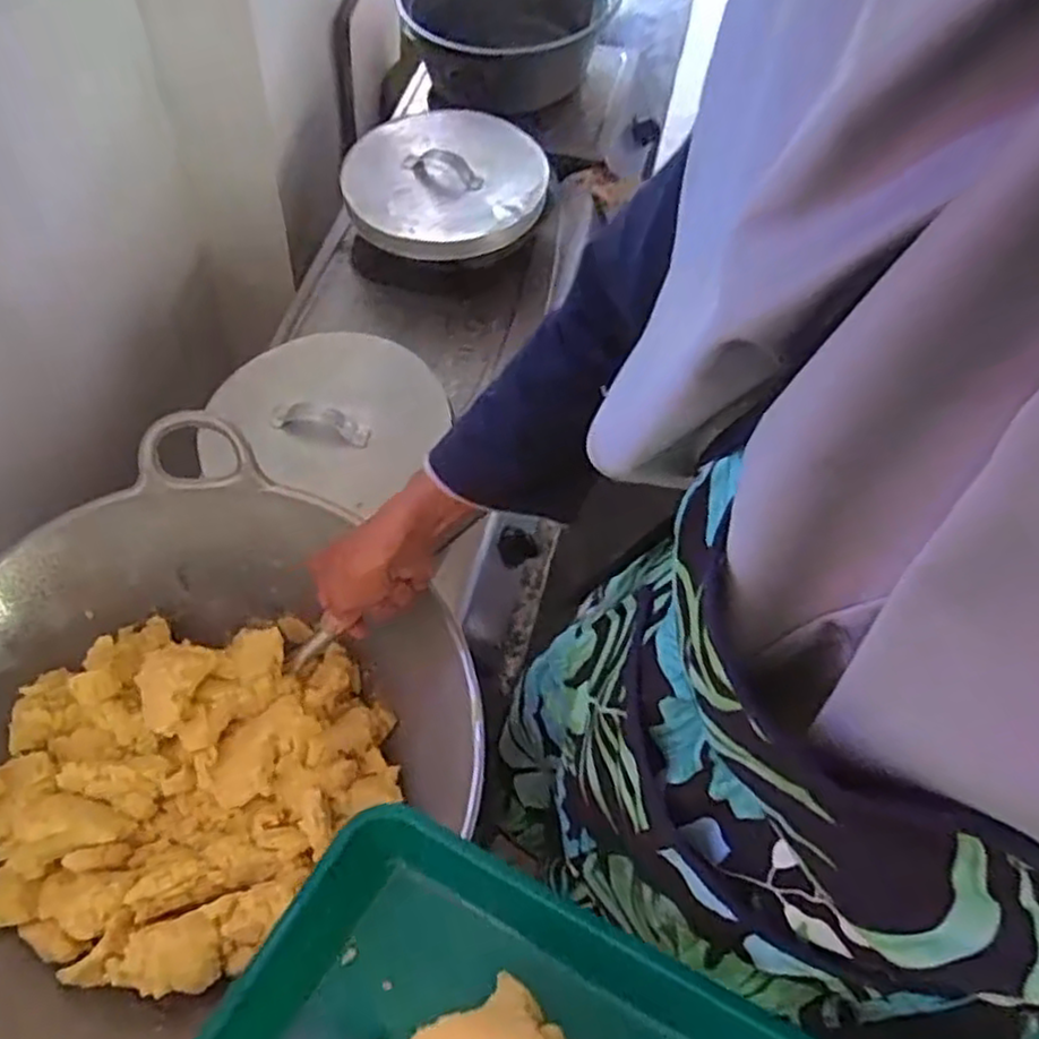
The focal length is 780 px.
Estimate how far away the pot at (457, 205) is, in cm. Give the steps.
Opposite edges: (338, 185), (550, 185)
Actual span ≈ 26.5 cm
Apparent span = 550 - 338 = 212 px
Distance = focal length * actual span / apparent span = 780 * 26.5 / 212 = 97.5 cm
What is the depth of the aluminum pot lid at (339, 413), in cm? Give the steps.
Opposite edges: (198, 432), (445, 432)
Actual span ≈ 24.5 cm
Apparent span = 445 - 198 = 247 px
Distance = focal length * actual span / apparent span = 780 * 24.5 / 247 = 77.4 cm
